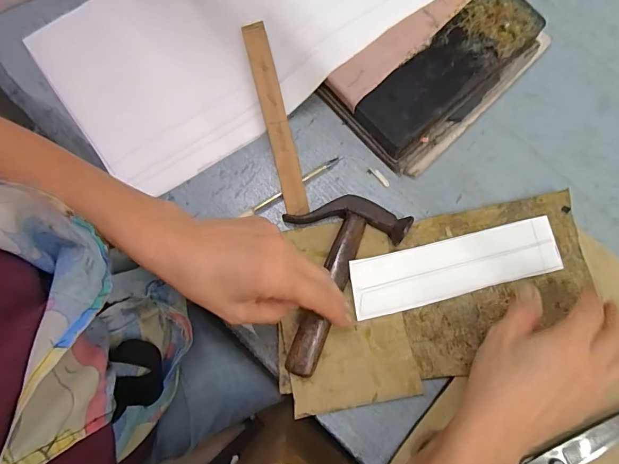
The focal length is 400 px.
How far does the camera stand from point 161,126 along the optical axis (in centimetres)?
42.3

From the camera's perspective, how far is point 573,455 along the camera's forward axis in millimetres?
347

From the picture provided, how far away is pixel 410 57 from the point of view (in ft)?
1.260

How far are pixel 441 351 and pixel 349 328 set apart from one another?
0.087 m

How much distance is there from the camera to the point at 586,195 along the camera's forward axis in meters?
0.403

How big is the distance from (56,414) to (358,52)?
378 millimetres

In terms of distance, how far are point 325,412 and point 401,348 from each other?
0.294ft

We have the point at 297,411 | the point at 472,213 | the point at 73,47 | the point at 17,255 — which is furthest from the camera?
the point at 73,47

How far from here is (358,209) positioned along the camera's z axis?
0.379 m

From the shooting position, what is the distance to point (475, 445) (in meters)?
0.272

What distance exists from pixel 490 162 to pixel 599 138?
0.115 meters

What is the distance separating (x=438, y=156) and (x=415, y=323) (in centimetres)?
16.8

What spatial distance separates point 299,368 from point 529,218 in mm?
262

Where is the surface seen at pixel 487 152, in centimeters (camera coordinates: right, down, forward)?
(18.4, -8.2, 41.4)

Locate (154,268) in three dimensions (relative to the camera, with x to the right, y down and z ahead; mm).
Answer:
(-109, 26, 284)

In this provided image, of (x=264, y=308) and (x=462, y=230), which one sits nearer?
(x=264, y=308)

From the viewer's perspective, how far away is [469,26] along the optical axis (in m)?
0.389

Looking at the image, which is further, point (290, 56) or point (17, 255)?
point (290, 56)

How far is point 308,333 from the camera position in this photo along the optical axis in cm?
35.3

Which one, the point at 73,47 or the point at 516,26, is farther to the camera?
the point at 73,47

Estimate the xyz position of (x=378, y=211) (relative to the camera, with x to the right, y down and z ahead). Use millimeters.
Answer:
(65, -19, 379)

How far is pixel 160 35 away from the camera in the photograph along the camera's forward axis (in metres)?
0.422

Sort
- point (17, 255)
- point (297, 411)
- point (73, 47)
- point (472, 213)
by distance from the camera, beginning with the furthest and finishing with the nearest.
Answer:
point (73, 47) → point (472, 213) → point (297, 411) → point (17, 255)
